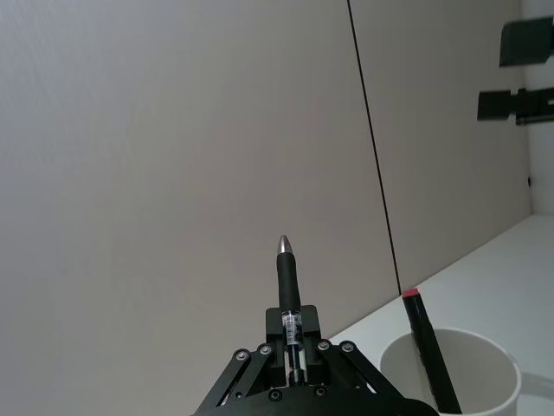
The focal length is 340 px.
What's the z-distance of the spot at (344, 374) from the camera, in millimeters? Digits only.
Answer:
132
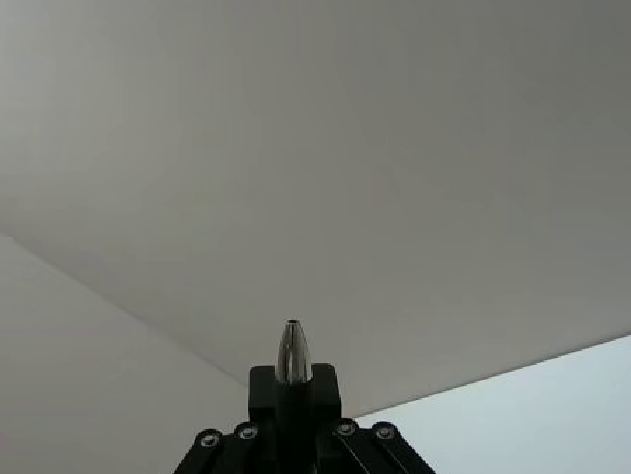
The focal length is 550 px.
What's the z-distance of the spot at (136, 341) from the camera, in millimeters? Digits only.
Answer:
803
